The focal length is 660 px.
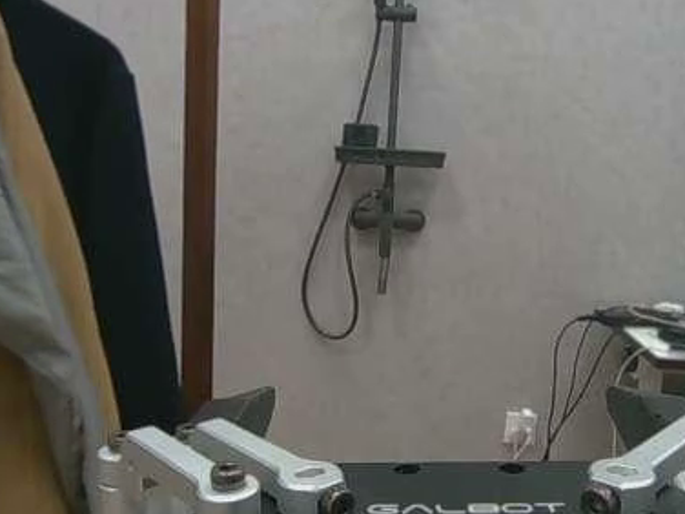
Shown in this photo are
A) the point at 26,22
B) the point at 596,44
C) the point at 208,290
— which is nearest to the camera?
the point at 26,22

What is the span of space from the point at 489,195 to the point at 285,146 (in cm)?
52.0

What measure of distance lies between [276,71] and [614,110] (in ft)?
2.74

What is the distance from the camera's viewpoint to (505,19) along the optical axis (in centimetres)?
154.4

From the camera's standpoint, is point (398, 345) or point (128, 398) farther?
point (398, 345)

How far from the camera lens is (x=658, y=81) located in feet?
5.03

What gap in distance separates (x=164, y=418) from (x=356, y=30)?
1175 mm

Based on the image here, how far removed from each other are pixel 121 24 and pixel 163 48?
0.12 meters

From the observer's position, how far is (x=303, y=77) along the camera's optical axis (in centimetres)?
161.2

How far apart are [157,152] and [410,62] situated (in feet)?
2.17

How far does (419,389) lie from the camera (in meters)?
1.71

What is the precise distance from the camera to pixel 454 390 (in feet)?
5.58

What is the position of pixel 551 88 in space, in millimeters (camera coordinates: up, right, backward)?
(411, 509, -1561)

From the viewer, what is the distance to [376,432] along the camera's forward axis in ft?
5.70

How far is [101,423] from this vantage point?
0.54m

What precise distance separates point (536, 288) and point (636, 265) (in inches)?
10.09

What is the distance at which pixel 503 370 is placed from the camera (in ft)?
5.51

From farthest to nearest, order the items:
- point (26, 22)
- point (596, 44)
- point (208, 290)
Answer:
point (596, 44) > point (208, 290) > point (26, 22)

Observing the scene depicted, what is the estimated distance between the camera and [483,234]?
163.1 centimetres

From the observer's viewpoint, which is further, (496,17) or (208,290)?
(496,17)

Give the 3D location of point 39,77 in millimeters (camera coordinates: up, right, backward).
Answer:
(162, -272, -603)

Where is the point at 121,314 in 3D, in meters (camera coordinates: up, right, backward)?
(-0.053, -0.208, -0.643)
